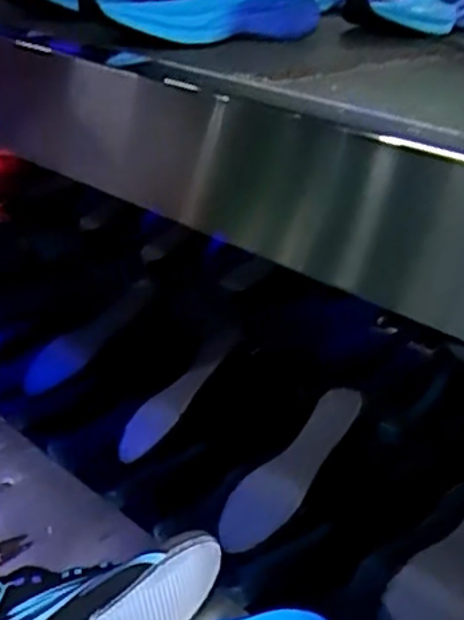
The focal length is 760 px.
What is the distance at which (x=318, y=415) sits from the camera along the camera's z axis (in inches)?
34.14

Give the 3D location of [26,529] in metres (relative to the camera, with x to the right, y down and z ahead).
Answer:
(-0.198, 0.212, 0.720)

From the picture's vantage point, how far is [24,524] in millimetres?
725

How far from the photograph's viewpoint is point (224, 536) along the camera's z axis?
0.80 metres

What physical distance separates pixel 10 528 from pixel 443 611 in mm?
419

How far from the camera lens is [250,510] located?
2.627 ft

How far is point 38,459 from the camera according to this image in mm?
819

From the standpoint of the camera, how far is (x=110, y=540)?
2.366 ft

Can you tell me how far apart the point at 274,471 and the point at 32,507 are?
255 millimetres

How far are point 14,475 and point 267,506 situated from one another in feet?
0.89

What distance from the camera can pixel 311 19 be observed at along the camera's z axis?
2.607ft

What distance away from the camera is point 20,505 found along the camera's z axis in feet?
2.49

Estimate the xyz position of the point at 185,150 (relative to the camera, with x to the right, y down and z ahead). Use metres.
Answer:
(-0.033, -0.113, 0.559)

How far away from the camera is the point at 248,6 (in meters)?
0.75

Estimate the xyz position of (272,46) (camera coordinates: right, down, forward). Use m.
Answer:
(0.042, -0.265, 0.796)
